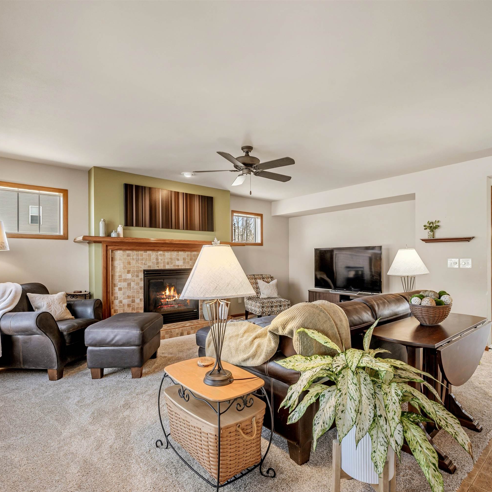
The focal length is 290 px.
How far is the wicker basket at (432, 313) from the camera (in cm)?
190.0
